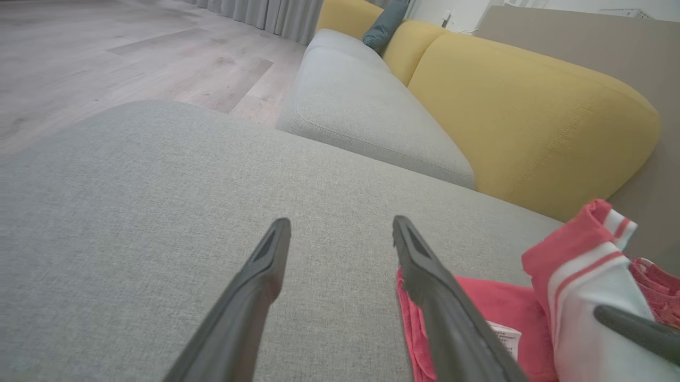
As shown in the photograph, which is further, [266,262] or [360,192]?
[360,192]

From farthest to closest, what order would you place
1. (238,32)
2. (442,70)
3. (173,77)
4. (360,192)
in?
(238,32)
(173,77)
(442,70)
(360,192)

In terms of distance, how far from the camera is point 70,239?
184 mm

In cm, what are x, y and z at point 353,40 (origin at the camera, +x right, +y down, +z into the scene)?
(11.3, -135.8, 214.2)

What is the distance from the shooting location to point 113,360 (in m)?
0.143

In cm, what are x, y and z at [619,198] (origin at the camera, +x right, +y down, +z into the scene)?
(76.9, -1.1, 67.5)

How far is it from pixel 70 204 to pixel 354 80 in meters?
0.903

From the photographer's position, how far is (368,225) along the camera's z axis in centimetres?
29.8

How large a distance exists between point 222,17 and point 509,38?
317.3cm

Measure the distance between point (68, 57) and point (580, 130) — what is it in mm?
1961

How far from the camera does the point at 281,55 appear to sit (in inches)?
97.18

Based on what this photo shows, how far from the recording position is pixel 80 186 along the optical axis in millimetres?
221

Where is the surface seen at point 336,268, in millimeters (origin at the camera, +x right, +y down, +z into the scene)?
(-4, 61, 239)

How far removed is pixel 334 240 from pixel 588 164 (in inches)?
28.24

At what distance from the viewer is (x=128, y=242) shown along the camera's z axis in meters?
0.195

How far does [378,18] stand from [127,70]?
1970 millimetres

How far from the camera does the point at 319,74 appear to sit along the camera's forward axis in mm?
898

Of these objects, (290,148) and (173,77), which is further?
(173,77)

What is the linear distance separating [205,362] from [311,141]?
1.366 feet

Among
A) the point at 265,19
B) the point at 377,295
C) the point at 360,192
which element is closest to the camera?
the point at 377,295

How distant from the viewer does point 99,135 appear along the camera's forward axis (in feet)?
0.932

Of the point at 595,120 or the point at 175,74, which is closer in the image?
the point at 595,120

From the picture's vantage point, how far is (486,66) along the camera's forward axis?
90.1 cm
